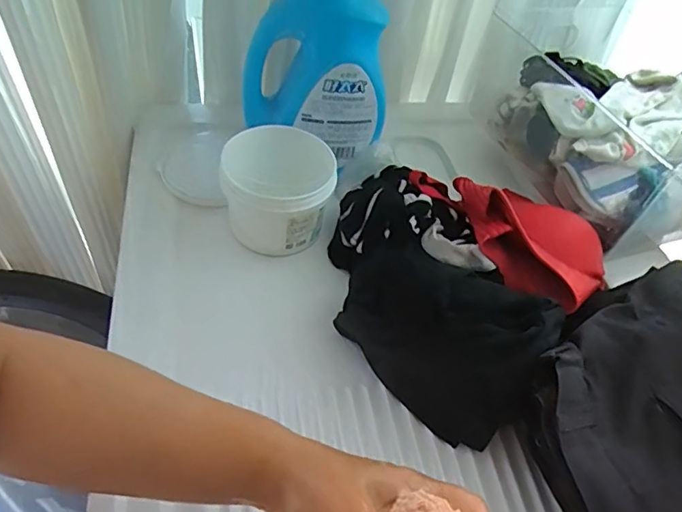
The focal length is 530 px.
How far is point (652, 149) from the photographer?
620 millimetres

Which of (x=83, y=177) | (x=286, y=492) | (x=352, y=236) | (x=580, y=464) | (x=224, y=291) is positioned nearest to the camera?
(x=286, y=492)

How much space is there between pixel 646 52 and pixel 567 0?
0.15 m

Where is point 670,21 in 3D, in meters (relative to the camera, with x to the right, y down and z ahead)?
(0.467, -0.332, 0.752)

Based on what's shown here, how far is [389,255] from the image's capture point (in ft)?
1.65

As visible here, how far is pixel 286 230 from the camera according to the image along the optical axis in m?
0.57

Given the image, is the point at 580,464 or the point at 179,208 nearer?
the point at 580,464

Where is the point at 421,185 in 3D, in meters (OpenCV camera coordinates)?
(0.094, -0.082, 0.615)

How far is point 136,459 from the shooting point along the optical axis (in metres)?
0.31

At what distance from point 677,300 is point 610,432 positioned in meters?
0.14

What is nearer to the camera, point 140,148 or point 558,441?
point 558,441

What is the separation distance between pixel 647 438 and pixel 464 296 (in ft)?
0.60

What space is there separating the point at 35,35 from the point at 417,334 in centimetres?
45.5

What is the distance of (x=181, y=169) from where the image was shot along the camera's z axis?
0.81 meters

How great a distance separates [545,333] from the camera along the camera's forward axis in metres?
0.45

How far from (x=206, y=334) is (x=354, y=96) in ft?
1.14

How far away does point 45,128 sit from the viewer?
2.114 ft

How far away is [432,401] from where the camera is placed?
472 mm

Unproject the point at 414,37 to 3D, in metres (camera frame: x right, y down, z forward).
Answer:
(0.105, -0.310, 0.753)

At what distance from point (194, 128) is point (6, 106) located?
0.23 metres

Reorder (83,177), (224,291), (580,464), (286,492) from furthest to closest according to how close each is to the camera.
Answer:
(83,177)
(224,291)
(580,464)
(286,492)

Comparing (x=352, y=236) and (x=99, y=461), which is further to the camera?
(x=352, y=236)

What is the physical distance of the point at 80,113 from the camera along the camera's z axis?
2.105ft
